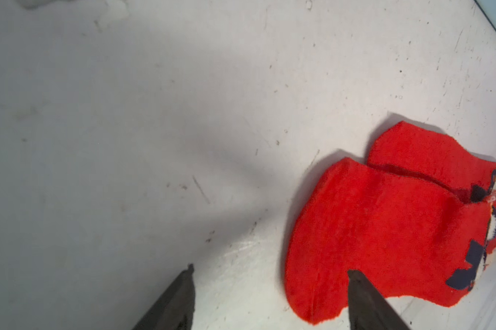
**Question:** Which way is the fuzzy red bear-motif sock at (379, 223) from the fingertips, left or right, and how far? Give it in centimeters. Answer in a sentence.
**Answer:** The TCP must translate sideways to align with the fuzzy red bear-motif sock at (379, 223), by 6.0 cm right.

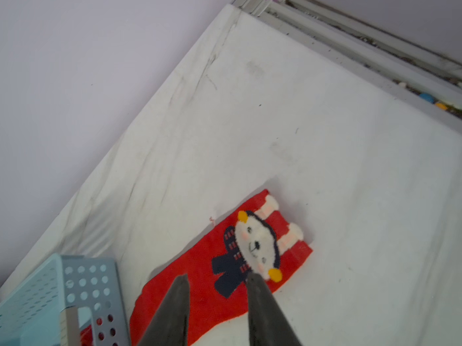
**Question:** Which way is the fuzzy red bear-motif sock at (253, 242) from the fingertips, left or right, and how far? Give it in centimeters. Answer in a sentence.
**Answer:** The TCP must translate sideways to align with the fuzzy red bear-motif sock at (253, 242), by 3.7 cm right.

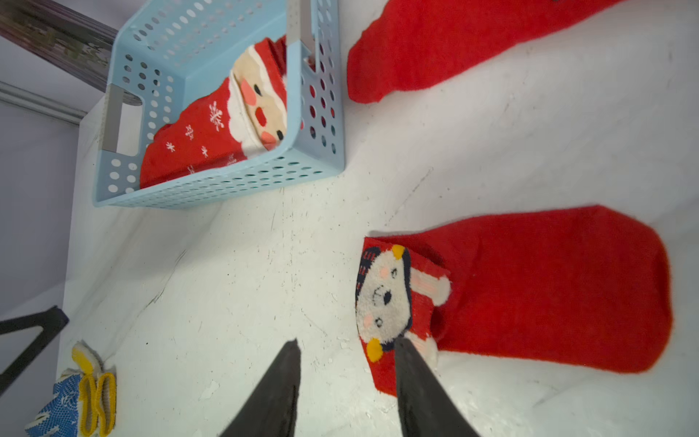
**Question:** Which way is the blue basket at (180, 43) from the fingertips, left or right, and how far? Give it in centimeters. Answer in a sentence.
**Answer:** The TCP must translate sideways to align with the blue basket at (180, 43), by 21.7 cm left.

